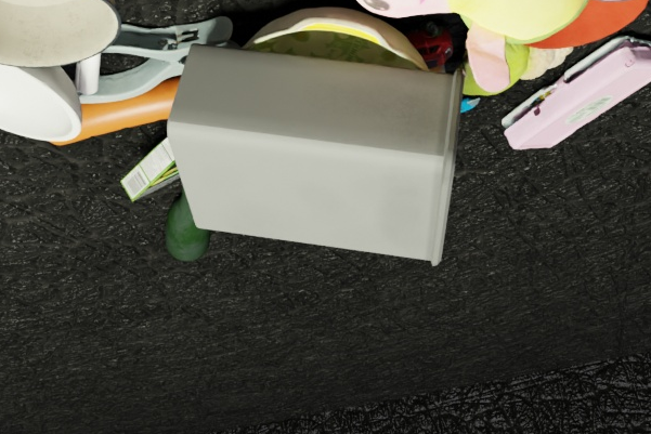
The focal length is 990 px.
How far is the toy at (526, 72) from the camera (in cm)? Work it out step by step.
Edge pixels: (462, 91), (572, 48)
True size ≈ 11.3 cm
Size in the image = √((572 − 462)² + (91 − 48)²) = 118 px
Depth = focal length × true size ÷ size in the image = 990 × 11.3 ÷ 118 = 94.8 cm
